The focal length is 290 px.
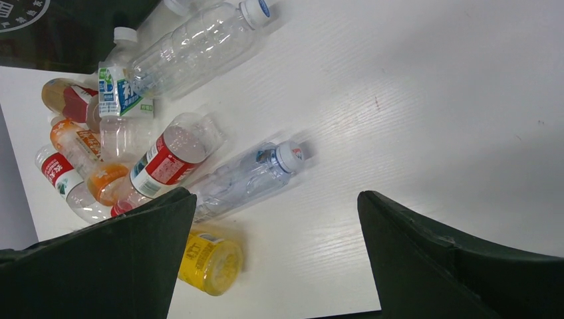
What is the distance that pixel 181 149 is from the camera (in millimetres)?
358

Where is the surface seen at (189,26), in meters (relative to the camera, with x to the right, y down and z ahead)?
(-0.110, -0.160, 0.348)

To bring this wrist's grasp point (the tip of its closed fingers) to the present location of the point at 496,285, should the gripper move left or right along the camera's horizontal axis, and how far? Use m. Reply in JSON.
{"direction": "right", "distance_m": 0.045}

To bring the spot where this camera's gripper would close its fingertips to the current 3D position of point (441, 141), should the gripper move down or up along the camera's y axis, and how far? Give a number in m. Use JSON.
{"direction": "up", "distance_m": 0.035}

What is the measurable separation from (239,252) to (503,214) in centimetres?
29.4

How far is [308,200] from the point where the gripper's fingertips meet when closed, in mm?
203

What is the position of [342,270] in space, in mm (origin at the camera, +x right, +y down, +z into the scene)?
(74, 132, 334)

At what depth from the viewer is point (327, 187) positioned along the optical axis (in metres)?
0.334

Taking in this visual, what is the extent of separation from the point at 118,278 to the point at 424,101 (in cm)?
28.9

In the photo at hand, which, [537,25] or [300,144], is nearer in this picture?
[537,25]

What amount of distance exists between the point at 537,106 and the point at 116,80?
47.9 centimetres

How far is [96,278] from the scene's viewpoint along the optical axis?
0.071 meters

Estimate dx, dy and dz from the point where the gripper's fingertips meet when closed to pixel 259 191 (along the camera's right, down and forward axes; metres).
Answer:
(-0.024, 0.025, 0.224)

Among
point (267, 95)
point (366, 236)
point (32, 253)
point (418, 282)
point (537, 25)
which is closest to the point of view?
point (32, 253)

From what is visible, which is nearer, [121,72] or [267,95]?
[267,95]

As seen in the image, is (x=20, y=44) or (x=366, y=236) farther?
(x=20, y=44)

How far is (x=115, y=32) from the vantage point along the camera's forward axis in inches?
16.32

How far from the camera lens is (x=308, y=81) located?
0.334m

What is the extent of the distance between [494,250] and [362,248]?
264mm

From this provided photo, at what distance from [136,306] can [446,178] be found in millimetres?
281

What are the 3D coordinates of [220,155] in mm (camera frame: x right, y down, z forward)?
(-83, -3, 401)

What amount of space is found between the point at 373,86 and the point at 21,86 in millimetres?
766

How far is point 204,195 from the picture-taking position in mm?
417

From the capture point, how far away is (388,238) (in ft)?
0.356

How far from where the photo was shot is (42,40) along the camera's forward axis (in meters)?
0.386

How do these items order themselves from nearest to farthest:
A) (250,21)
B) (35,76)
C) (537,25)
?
1. (537,25)
2. (250,21)
3. (35,76)

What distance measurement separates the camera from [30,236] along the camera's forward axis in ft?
2.232
